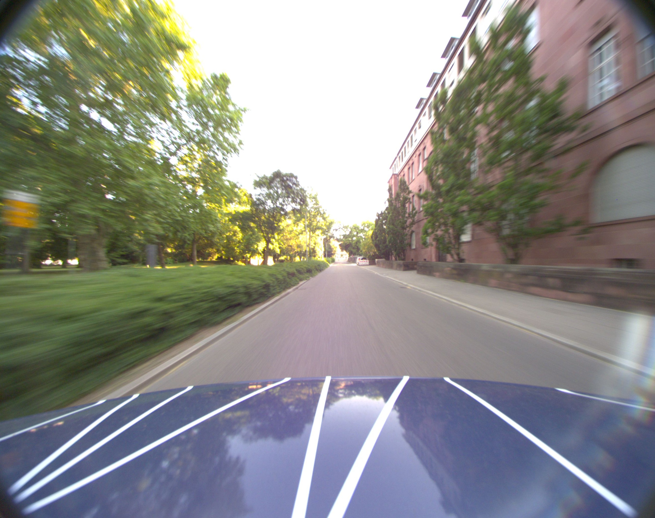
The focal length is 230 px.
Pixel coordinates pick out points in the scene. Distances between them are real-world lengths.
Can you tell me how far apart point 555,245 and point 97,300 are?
1539cm

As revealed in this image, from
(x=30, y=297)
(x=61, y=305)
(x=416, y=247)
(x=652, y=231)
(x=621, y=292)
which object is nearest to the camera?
(x=61, y=305)

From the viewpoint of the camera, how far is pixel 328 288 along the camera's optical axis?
13.5 m

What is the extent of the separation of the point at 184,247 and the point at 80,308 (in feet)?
198

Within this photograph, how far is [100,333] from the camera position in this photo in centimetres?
295

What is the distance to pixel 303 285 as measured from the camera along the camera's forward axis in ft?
50.5

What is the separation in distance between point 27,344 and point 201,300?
9.49 ft

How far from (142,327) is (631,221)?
13.8 m

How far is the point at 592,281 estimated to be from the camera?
235 inches

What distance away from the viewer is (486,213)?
1044 cm

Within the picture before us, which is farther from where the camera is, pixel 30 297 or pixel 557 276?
pixel 557 276

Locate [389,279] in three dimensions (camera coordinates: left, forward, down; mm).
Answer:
(-4851, 18444, 1437)

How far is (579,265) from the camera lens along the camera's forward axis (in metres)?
9.12

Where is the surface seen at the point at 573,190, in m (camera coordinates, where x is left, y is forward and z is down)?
(-8.90, 8.36, -2.56)

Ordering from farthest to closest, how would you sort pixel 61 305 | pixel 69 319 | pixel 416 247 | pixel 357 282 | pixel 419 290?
pixel 416 247 > pixel 357 282 > pixel 419 290 > pixel 61 305 > pixel 69 319

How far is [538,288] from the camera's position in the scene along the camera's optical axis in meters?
7.61

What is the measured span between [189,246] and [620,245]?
5241cm

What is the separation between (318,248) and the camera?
224 ft

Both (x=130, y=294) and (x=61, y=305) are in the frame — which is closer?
(x=61, y=305)

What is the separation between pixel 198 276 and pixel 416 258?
26.1 metres

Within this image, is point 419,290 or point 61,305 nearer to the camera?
point 61,305

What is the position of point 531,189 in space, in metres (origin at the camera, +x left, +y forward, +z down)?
(-6.84, 7.76, -2.41)

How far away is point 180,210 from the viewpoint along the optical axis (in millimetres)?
20710
